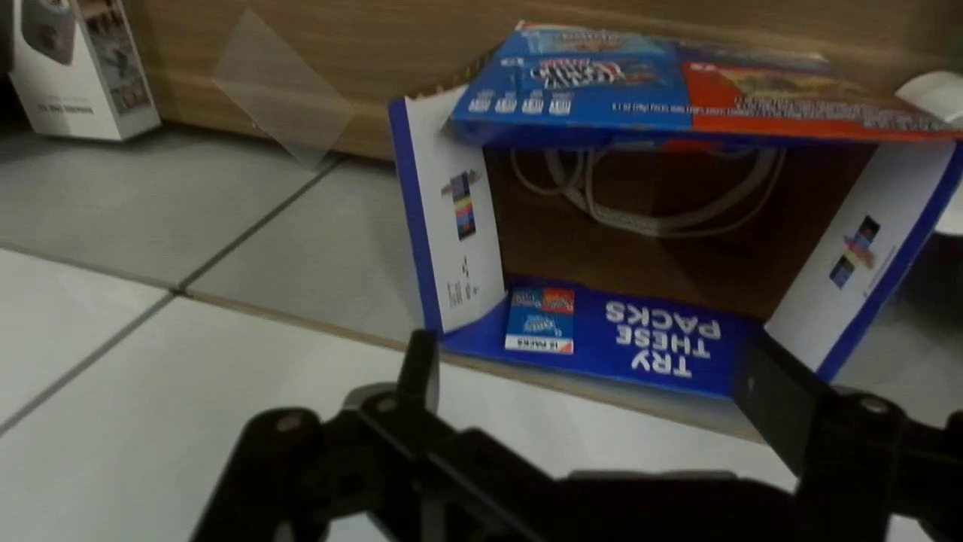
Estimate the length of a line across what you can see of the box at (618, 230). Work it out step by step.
Real size ~ 26.4 cm
Edges: (403, 193), (899, 279)
Size in pixels = sqrt((899 - 403)**2 + (279 - 193)**2) = 503 px
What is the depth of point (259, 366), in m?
0.36
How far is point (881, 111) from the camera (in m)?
0.26
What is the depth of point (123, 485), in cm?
29.1
